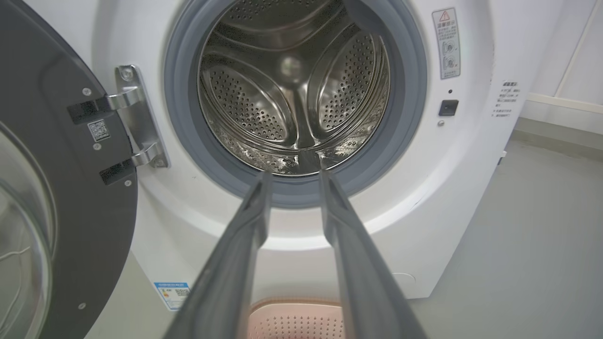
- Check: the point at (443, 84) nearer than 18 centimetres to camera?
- No.
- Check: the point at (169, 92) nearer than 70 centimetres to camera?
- Yes.
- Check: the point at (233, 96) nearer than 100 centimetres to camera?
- Yes.
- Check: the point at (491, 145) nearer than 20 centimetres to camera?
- No.
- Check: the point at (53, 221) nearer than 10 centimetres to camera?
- No.
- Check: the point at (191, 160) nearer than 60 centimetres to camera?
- Yes.
